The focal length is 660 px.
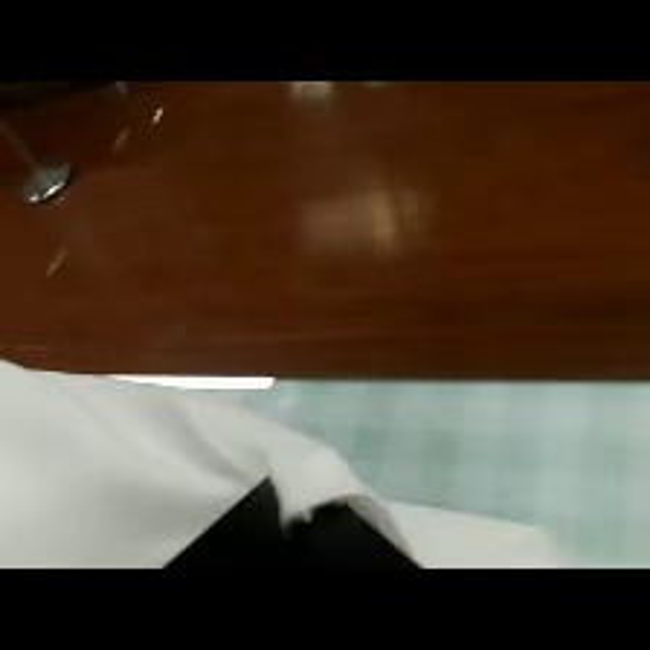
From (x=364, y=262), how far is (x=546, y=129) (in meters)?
0.245

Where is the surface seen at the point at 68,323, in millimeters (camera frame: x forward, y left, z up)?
(814, 262, 46)

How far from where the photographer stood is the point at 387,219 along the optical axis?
2.368ft

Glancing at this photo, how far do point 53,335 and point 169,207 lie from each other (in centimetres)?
22.4

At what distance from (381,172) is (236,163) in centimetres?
21.1

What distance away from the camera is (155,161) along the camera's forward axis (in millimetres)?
948

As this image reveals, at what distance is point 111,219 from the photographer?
90.6 centimetres

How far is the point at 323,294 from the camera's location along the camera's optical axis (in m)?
0.695

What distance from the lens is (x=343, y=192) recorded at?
0.770 metres

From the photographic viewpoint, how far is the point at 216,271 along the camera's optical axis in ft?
2.535

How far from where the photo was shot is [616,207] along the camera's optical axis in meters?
0.623

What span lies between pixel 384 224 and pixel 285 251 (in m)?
0.113

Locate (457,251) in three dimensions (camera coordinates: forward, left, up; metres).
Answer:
(0.662, -0.174, 0.110)

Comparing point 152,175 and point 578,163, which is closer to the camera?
point 578,163

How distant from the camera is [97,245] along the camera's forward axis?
885mm

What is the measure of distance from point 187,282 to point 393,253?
0.800 ft

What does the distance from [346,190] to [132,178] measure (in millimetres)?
342

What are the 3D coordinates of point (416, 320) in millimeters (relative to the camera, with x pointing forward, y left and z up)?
(635, -128, 39)

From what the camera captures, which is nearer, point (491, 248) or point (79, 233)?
point (491, 248)

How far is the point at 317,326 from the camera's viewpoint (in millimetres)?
674

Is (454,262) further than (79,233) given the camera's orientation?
No
